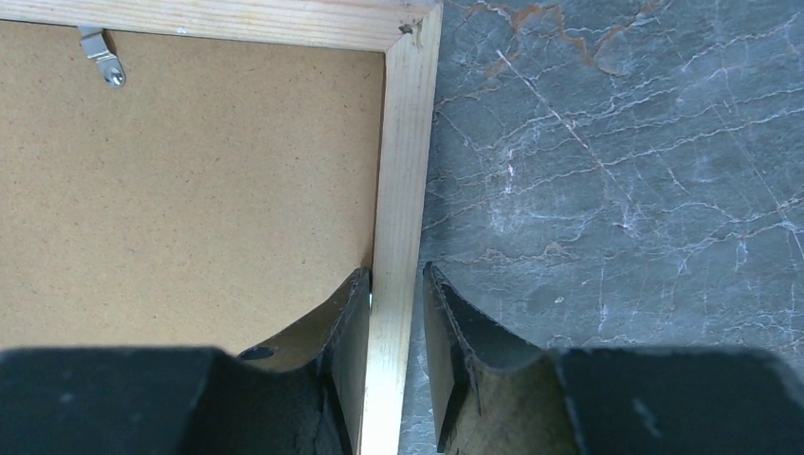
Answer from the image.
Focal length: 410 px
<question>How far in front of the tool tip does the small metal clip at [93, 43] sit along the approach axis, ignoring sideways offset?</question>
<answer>0.047 m</answer>
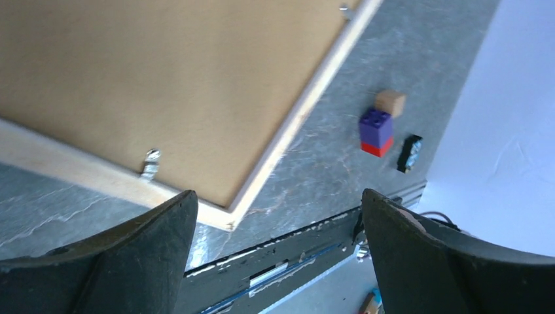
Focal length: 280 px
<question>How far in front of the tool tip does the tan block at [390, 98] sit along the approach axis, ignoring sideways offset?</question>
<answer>0.216 m</answer>
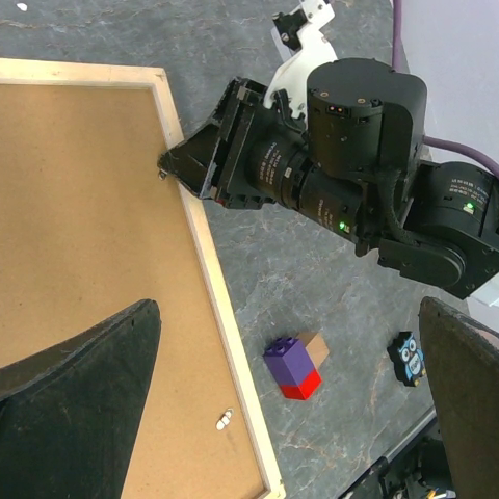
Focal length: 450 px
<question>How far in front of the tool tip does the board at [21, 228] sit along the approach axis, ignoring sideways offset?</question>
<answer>0.142 m</answer>
